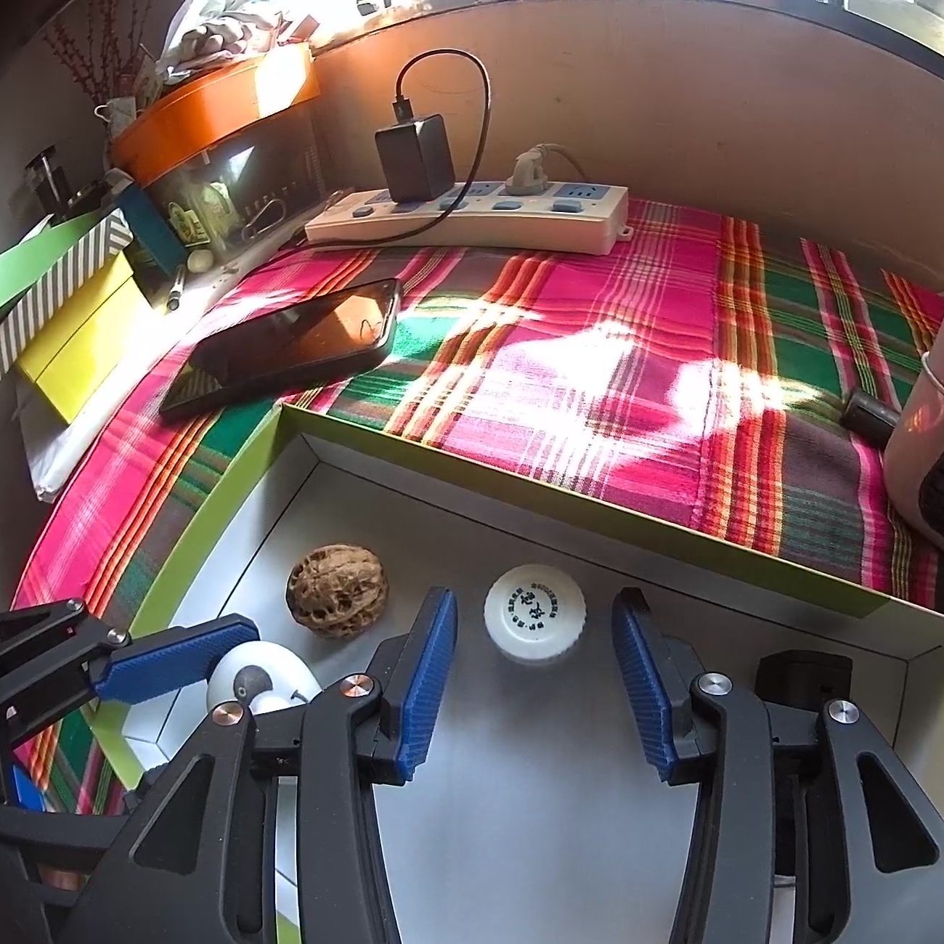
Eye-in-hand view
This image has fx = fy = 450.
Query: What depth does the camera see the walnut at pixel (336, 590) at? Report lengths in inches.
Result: 4.5 inches
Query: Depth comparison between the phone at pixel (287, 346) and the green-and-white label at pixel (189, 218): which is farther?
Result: the green-and-white label
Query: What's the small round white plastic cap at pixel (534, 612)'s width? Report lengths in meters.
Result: 0.026 meters
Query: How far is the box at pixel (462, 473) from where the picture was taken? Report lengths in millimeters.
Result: 126 millimeters
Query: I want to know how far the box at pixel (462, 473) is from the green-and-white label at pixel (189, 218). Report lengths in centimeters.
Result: 49.5 centimeters
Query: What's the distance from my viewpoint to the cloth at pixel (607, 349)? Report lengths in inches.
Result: 7.7 inches
